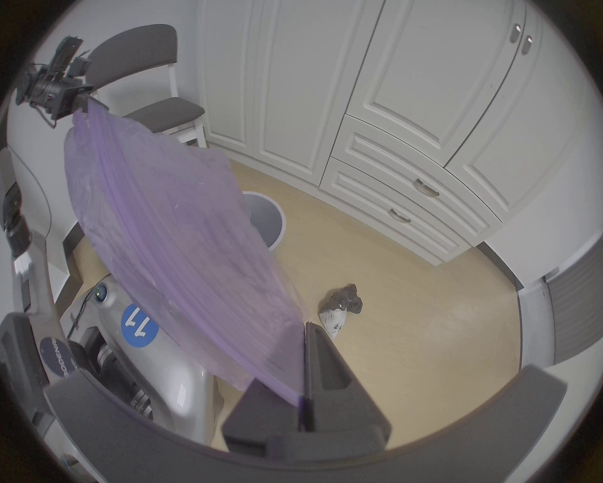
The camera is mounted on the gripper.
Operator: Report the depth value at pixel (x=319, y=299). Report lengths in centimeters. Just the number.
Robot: 58.3
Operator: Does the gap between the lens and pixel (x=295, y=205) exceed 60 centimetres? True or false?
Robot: True
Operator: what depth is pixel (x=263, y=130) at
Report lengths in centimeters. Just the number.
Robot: 66.5
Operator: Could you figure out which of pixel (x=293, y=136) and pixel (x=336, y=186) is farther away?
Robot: pixel (x=336, y=186)
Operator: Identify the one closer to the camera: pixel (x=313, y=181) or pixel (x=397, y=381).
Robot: pixel (x=397, y=381)
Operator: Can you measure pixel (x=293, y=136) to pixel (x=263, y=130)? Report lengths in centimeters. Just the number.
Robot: 15.8
